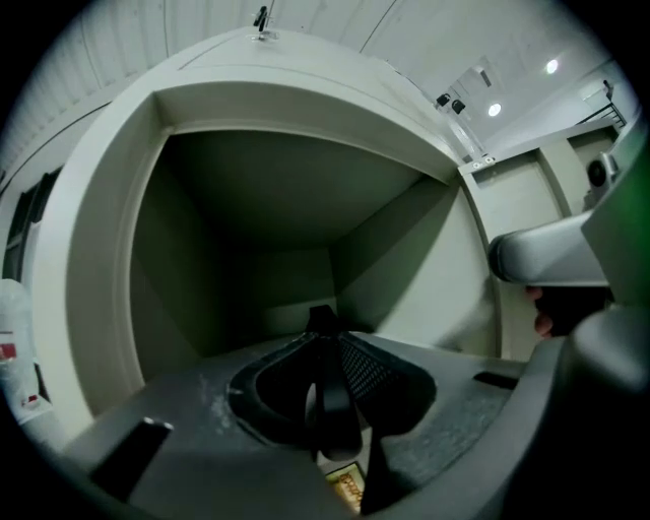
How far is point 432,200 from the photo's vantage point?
0.174m

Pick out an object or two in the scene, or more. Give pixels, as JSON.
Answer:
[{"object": "thin black strap", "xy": [331, 406]}]

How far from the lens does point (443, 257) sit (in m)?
0.169

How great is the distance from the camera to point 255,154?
0.118m

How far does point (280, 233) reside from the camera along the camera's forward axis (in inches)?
12.35

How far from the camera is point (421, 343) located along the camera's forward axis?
198mm

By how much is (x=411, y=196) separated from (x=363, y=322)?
0.943 ft

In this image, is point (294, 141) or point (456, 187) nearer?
point (294, 141)

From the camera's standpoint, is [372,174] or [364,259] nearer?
[372,174]

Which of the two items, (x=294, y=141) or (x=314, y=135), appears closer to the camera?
(x=314, y=135)

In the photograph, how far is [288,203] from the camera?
8.37 inches

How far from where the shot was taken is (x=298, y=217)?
10.27 inches

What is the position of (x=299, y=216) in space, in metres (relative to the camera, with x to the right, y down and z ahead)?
(-0.048, -0.074, 0.257)

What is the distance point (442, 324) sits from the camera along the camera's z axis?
170mm

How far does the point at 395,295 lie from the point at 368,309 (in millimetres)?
93

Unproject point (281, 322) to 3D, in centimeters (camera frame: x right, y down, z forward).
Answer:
(-12.7, 17.9, 40.8)

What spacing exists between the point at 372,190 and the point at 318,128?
0.152 meters

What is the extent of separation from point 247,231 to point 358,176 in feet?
0.729
